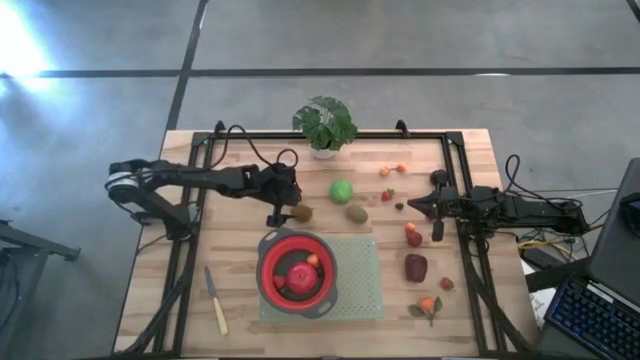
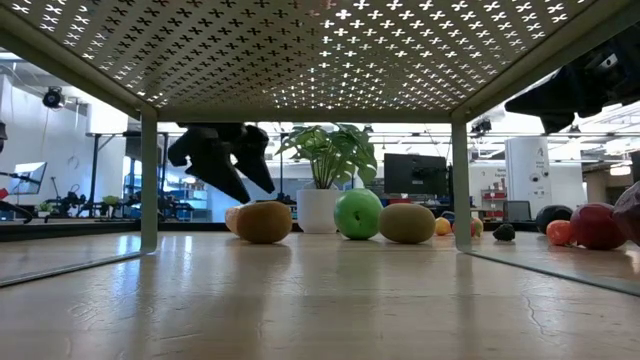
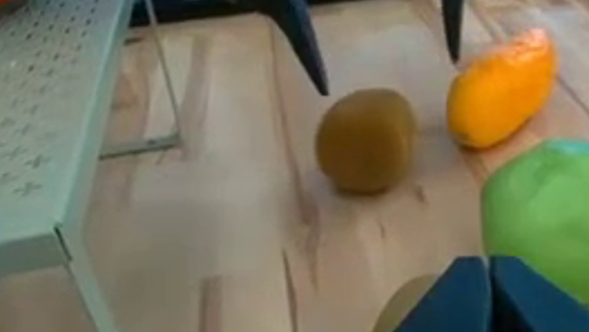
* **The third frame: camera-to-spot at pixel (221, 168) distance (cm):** 49
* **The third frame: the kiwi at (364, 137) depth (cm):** 42
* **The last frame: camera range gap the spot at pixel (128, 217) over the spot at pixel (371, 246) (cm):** 6
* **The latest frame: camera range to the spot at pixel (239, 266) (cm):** 40
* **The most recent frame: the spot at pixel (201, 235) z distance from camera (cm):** 43
